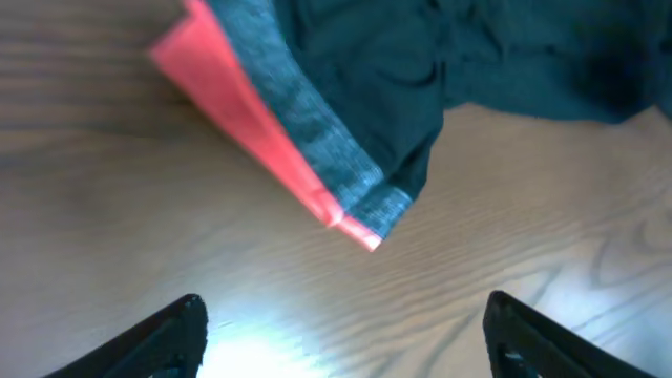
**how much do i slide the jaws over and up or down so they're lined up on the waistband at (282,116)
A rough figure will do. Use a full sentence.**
Aiming the tool tip at the waistband at (282,116) without moving forward requires 37 mm to the left and 15 mm up.

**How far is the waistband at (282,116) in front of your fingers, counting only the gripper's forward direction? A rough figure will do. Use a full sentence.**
The fingertips would draw even with the waistband at (282,116) after a forward move of 158 mm.

